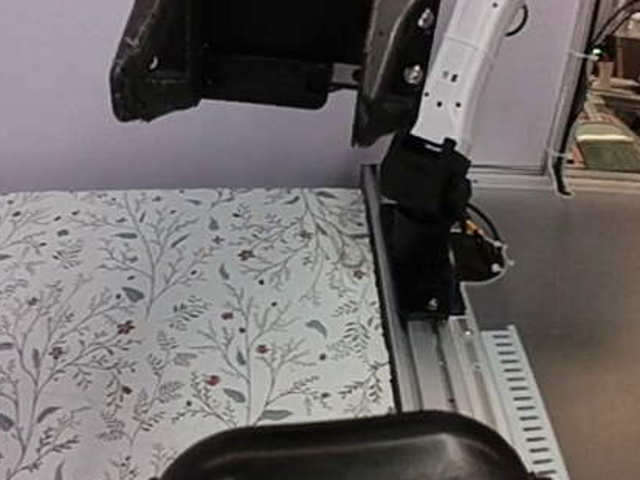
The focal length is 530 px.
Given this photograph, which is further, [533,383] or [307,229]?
[307,229]

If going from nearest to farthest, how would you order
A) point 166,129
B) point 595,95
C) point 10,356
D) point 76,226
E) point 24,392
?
point 24,392 → point 10,356 → point 76,226 → point 166,129 → point 595,95

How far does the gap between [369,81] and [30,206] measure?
0.696m

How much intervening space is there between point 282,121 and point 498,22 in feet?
1.116

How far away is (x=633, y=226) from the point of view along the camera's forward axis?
65.4cm

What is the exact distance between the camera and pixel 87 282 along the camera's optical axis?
551 mm

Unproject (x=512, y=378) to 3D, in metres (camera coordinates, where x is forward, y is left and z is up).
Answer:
(0.454, -0.176, -0.128)

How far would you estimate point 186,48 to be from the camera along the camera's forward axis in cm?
17.1

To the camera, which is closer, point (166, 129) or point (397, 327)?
point (397, 327)

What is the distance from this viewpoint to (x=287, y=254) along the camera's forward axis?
1.961 ft

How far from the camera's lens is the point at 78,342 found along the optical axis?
48.0 centimetres

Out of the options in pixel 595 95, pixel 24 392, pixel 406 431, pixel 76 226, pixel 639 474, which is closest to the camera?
pixel 406 431

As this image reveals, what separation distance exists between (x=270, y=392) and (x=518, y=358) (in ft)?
0.769

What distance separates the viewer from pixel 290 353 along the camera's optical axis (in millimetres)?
480

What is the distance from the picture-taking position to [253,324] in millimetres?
511

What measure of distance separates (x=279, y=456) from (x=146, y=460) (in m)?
0.365

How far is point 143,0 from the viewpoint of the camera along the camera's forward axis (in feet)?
0.445

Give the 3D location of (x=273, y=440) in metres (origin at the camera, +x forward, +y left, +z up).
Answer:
(0.078, 0.007, -0.031)

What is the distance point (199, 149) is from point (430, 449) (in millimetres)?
704

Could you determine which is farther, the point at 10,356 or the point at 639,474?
the point at 10,356

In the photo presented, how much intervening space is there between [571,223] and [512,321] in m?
0.230

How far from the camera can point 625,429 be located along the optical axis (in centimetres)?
39.8

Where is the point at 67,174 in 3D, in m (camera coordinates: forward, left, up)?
(0.754, 0.392, 0.101)
